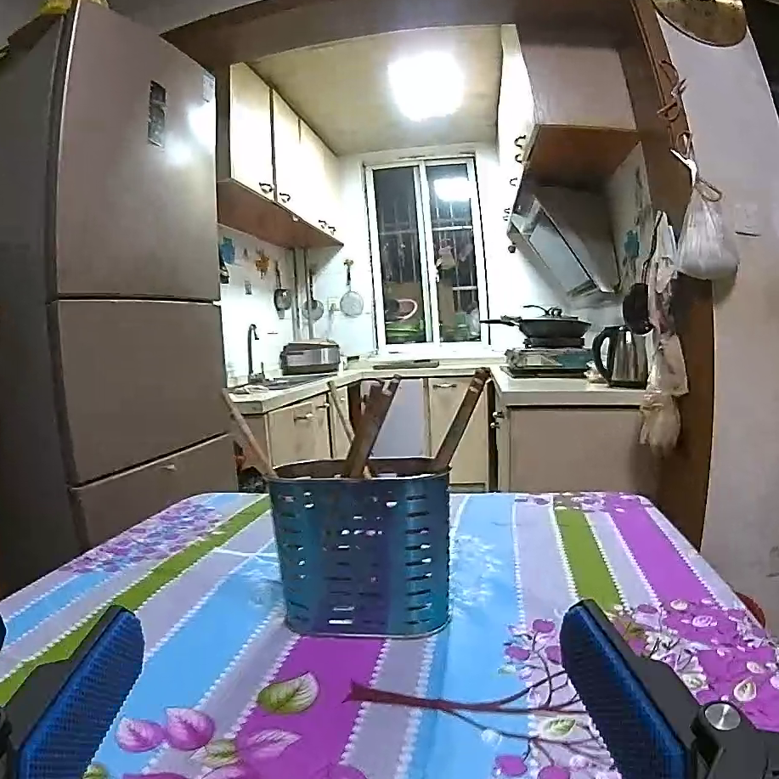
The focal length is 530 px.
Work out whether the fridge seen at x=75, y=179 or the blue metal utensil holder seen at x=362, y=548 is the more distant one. The fridge.
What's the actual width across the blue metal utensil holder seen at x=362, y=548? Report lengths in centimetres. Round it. Around 14 centimeters.
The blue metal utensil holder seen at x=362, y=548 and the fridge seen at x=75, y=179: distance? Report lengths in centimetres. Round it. Around 88 centimeters.
